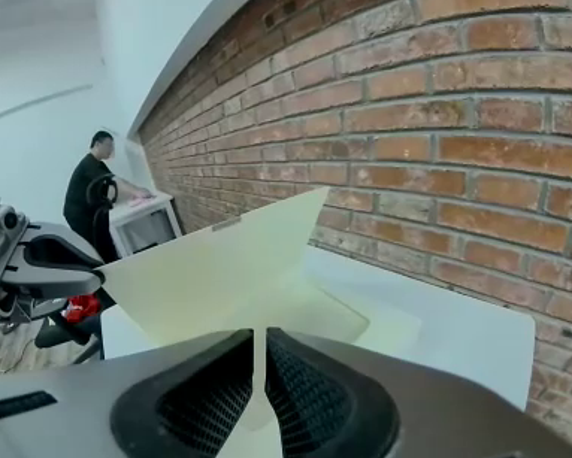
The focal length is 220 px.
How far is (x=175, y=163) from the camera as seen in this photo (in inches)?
56.27

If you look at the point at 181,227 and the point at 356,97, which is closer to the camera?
the point at 356,97

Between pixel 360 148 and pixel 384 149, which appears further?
pixel 360 148

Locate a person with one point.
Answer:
[93, 196]

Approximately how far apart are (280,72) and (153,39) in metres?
0.62

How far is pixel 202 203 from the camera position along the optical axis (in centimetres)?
130.7

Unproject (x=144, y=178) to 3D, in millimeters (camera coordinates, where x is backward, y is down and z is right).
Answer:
(-2269, -586, -1628)

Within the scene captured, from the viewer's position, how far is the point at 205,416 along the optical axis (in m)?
0.07

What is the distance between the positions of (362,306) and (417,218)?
0.681 ft

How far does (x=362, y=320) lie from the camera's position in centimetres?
41.3

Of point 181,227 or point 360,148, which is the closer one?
point 360,148

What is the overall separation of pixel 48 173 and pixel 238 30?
267.8 cm

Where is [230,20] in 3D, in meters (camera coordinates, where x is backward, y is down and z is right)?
(-0.527, -0.644, -0.152)

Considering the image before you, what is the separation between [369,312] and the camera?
427 millimetres

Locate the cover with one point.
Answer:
[214,270]

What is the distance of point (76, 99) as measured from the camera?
161.4cm

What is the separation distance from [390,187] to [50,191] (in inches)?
121.17

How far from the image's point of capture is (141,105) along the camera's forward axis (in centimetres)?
108.1

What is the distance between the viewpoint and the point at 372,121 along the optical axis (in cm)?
41.4
